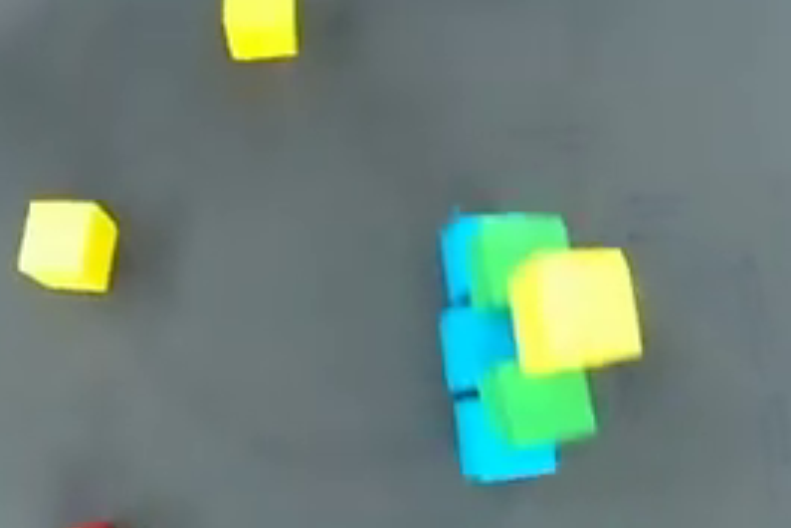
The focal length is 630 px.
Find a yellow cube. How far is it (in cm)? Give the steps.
Location: (574, 308)
Opposite edges: (566, 252), (582, 367)
Size in the image = √((582 − 566)² + (367 − 252)²) = 116 px
True size ≈ 3.4 cm
Distance = focal length × true size / size in the image = 630 × 3.4 / 116 = 18.5 cm
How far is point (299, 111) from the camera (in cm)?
27.3
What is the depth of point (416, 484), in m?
0.251
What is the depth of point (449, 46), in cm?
28.8
